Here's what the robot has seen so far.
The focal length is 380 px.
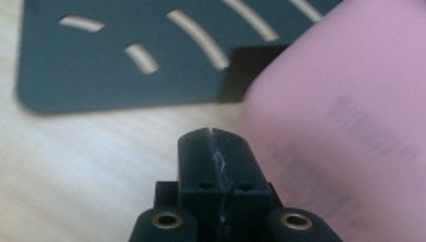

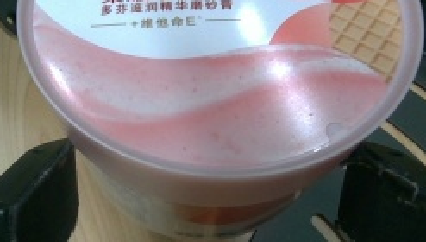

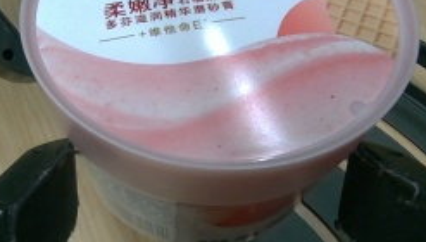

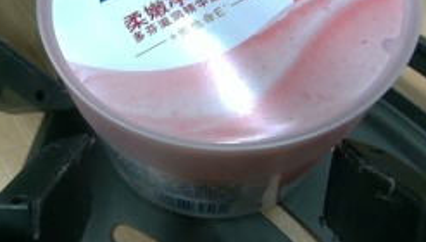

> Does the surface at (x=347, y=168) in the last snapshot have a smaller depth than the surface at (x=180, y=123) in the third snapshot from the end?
No
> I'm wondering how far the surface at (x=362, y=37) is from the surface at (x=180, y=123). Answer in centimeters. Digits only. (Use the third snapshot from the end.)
4
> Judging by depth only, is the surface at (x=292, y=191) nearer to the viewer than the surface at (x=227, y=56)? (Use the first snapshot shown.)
Yes
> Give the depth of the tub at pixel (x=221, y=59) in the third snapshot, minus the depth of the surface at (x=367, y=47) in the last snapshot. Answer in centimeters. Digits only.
-2
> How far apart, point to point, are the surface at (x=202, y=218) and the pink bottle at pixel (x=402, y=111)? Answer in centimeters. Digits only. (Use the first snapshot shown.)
6
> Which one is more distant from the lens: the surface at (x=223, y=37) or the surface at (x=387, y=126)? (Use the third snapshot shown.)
surface at (x=387, y=126)
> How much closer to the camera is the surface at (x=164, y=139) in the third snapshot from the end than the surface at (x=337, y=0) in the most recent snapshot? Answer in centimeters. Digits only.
3
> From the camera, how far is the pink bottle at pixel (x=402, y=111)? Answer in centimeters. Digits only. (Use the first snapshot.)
10
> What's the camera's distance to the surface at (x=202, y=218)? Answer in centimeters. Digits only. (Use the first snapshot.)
8
